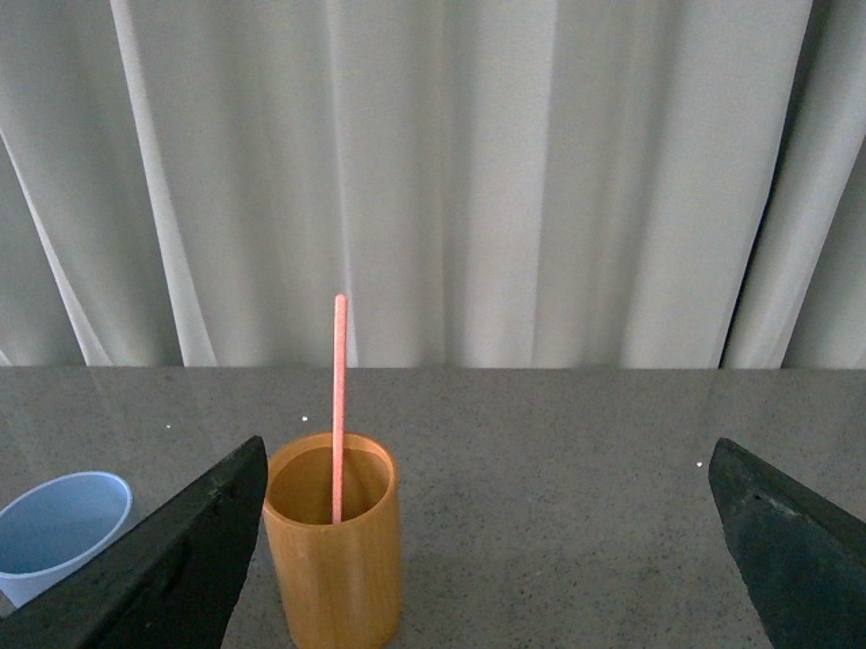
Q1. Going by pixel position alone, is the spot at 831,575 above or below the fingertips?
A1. The spot at 831,575 appears below the fingertips in the shot.

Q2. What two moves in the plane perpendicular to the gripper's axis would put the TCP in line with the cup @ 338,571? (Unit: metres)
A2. It's 0.061 m left and 0.200 m down in the gripper's frame.

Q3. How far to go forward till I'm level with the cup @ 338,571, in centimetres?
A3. 11.8 cm in the pointing direction.

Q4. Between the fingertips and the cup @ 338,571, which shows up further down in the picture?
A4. In the picture, the cup @ 338,571 appears further down.

